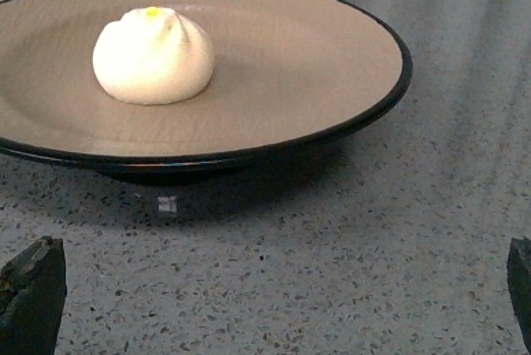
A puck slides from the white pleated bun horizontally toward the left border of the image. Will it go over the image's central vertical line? no
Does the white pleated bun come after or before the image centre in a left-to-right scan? before
